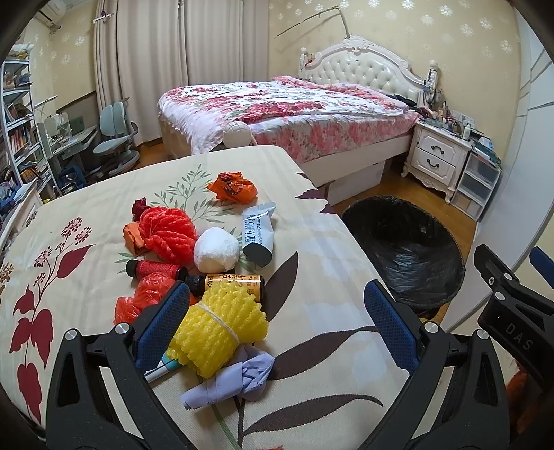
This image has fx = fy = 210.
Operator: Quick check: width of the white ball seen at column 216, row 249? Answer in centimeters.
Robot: 4.1cm
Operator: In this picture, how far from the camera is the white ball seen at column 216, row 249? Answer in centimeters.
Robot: 17.9cm
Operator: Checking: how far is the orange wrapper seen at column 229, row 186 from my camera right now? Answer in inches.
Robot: 10.6in
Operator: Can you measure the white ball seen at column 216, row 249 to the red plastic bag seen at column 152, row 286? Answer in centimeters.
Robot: 6.4cm
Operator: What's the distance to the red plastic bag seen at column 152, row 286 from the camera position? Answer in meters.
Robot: 0.138m
